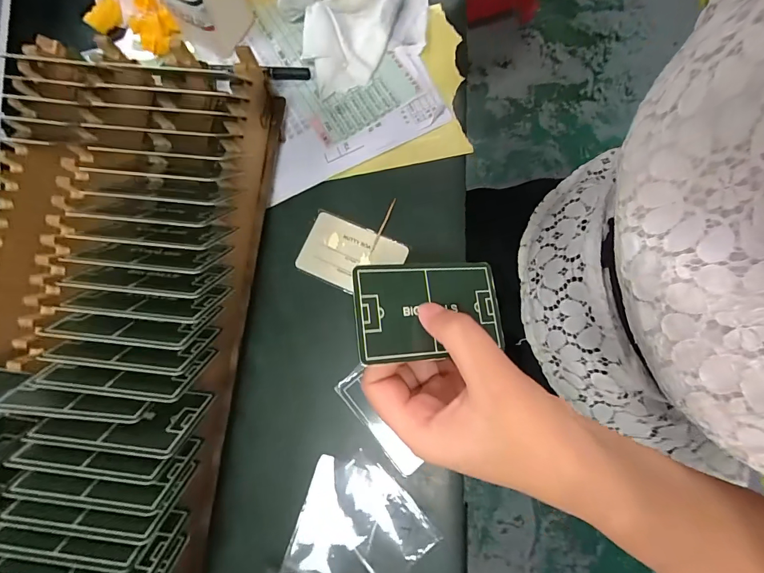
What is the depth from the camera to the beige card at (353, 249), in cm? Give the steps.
Edge pixels: (315, 220), (404, 263)
Real size across the view ≈ 8.4 cm
Apparent size = √((404 − 315)² + (263 − 220)²) = 99 px
Focal length ≈ 390 px
Distance from the camera = focal length × real size ÷ apparent size = 390 × 8.4 ÷ 99 = 33.1 cm
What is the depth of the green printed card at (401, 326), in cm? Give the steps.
Edge pixels: (354, 313), (499, 313)
Real size across the view ≈ 8.1 cm
Apparent size = 499 − 354 = 145 px
Distance from the camera = focal length × real size ÷ apparent size = 390 × 8.1 ÷ 145 = 21.8 cm
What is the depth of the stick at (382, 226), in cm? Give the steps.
Edge pixels: (396, 198), (369, 254)
Real size across the view ≈ 5.3 cm
Apparent size = √((396 − 369)² + (254 − 198)²) = 62 px
Distance from the camera = focal length × real size ÷ apparent size = 390 × 5.3 ÷ 62 = 33.3 cm
